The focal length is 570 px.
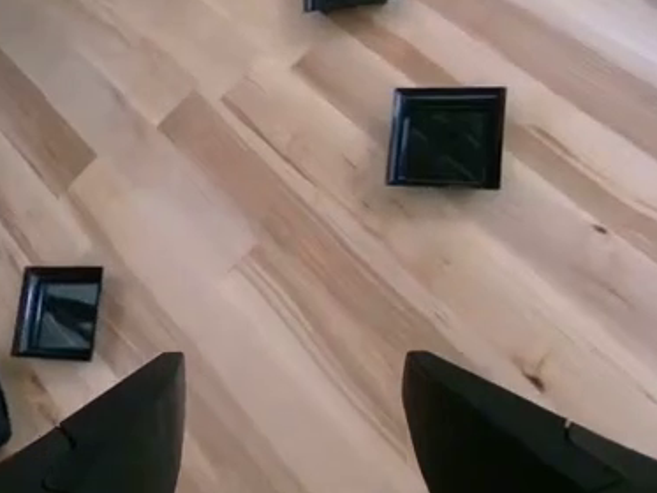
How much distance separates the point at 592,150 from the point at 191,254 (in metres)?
0.244

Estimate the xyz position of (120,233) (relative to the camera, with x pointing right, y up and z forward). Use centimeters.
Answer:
(-14.4, 0.9, 37.9)

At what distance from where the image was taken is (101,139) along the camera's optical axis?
1.319 feet

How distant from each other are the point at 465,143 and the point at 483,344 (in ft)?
0.375

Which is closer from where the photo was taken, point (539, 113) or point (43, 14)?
point (539, 113)

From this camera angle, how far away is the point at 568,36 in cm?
36.5

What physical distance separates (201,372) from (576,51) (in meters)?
0.293

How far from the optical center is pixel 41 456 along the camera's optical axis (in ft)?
0.197

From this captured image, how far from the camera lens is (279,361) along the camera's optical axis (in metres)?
0.338

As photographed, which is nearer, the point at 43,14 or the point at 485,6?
the point at 485,6

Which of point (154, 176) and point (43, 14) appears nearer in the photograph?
point (154, 176)

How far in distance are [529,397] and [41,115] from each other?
0.387 metres

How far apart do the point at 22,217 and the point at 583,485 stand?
42.2cm

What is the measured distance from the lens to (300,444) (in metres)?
0.322

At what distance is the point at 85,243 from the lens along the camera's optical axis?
381 mm

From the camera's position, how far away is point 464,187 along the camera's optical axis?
13.30 inches

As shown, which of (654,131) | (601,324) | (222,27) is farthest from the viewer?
(222,27)

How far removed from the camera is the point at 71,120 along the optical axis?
412mm

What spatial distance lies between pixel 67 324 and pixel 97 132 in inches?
5.69

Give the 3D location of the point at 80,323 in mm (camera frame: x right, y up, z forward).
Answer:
(-162, -50, 352)

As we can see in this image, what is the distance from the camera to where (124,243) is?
37.6 cm

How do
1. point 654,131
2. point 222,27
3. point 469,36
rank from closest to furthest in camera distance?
point 654,131
point 469,36
point 222,27

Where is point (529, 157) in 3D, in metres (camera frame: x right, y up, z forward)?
(0.113, 0.051, 0.348)
